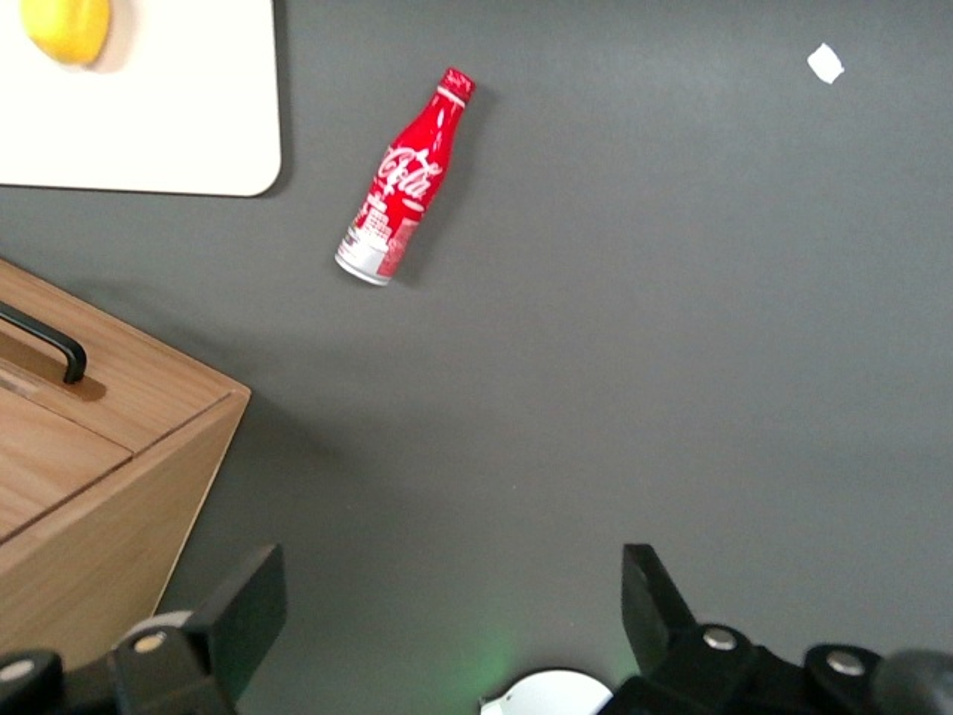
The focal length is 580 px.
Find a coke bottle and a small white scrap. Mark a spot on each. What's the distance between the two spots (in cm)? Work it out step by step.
Coke bottle: pixel (411, 172), depth ≈ 46.1 cm
Small white scrap: pixel (825, 63), depth ≈ 47.6 cm
Offset across the image ≈ 35.8 cm
Depth offset = 47.6 − 46.1 = 1.5 cm
Total distance = √(offset across the image² + depth offset²) = √(35.8² + 1.5²) = 35.8 cm
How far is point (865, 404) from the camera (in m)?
0.554
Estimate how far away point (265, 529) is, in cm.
62.7
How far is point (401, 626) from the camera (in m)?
0.653
